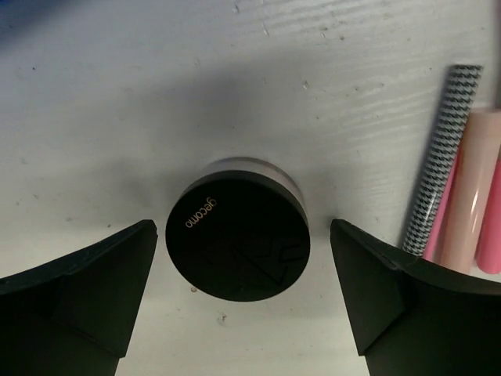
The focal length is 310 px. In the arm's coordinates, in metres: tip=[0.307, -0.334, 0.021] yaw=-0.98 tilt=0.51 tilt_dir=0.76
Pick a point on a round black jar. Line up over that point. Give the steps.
Round black jar: at (237, 249)
Where the gripper would land: (240, 225)
Offset right in the image: about 0.001 m
Offset up in the image: about 0.000 m
Image right, in the arm's axes = (cos(yaw), sin(yaw)) = (cos(-0.98), sin(-0.98)) = (0.557, -0.830)
Image up, in the arm's axes = (-sin(yaw), cos(yaw)) = (0.830, 0.557)
Move = offset right * image right + offset up * image up = 0.001 * (0.557, -0.830) + 0.000 * (0.830, 0.557) = (0.001, -0.001) m
New position = tip + move = (0.307, -0.334) + (0.001, -0.001) = (0.308, -0.335) m
Length of the move = sqrt(0.001^2 + (-0.001)^2) = 0.001 m
Lined up before moving (within 0.02 m)? 0.001 < 0.02, so yes
